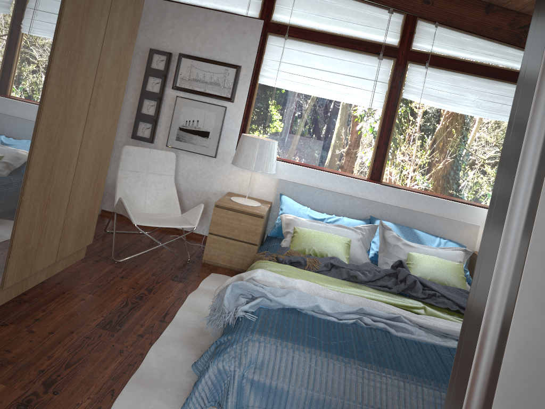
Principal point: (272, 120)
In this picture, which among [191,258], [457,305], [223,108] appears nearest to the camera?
[457,305]

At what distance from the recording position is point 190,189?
4.50 m

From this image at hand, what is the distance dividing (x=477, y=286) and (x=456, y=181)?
4.29 m

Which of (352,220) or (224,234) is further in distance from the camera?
(352,220)

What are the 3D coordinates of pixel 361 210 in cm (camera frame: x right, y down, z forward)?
(82, 83, 431)

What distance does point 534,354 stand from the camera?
14.4 inches

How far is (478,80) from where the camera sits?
4.36 meters

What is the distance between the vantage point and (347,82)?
14.7ft

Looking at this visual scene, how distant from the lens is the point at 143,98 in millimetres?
4510

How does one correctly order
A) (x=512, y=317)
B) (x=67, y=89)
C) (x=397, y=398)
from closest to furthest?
(x=512, y=317) < (x=397, y=398) < (x=67, y=89)

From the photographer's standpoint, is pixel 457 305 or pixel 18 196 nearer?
pixel 18 196

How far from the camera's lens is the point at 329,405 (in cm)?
197

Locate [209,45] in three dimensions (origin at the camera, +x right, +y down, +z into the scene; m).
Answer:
(-0.61, -0.73, 4.50)

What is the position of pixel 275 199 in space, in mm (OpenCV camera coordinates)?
(33, 748, 4386)

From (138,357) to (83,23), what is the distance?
1.72 meters

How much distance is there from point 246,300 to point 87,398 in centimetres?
85

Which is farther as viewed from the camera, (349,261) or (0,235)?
(349,261)

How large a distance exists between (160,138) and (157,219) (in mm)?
959

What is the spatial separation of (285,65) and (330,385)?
9.94 feet

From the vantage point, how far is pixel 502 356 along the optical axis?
370 millimetres

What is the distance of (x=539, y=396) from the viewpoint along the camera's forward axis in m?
0.37

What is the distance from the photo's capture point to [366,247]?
3853mm

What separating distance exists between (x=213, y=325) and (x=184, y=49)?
2731mm
